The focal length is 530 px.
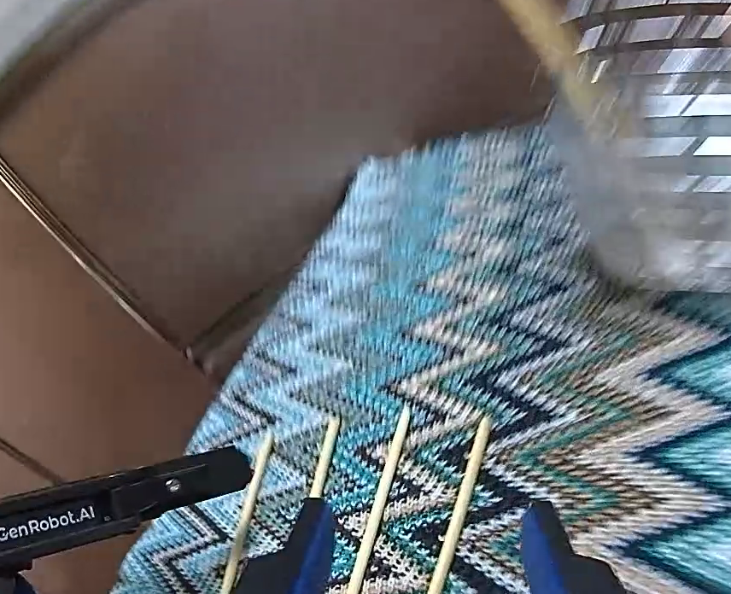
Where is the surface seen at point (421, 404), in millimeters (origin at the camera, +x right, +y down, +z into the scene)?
(29, 56, 269)

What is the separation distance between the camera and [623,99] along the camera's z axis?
18.3 centimetres

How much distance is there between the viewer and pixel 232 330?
53.4 cm

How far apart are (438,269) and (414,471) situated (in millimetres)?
142

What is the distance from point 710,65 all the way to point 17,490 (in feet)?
2.47

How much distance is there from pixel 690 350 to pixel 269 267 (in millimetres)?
396

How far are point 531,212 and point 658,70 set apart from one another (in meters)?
0.16

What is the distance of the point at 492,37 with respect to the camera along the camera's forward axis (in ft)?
1.50

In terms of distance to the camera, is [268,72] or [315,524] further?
[268,72]

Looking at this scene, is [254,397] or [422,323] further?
[254,397]

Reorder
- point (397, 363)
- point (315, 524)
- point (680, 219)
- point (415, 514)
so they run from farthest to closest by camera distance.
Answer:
1. point (397, 363)
2. point (415, 514)
3. point (680, 219)
4. point (315, 524)

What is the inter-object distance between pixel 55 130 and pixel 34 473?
40.4 centimetres

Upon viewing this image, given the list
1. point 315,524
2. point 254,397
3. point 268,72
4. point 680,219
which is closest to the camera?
point 315,524

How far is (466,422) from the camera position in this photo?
247 millimetres

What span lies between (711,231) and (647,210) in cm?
3.0

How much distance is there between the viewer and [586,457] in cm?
20.2

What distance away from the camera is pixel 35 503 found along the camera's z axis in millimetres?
124

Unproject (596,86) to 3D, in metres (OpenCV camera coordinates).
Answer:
(0.092, -0.091, 0.193)

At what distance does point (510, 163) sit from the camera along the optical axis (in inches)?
14.97

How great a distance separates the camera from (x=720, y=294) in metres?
0.22

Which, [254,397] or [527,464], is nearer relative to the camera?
[527,464]

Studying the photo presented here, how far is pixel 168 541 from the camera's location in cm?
29.6

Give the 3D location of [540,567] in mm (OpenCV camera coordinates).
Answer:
(34, 52, 88)
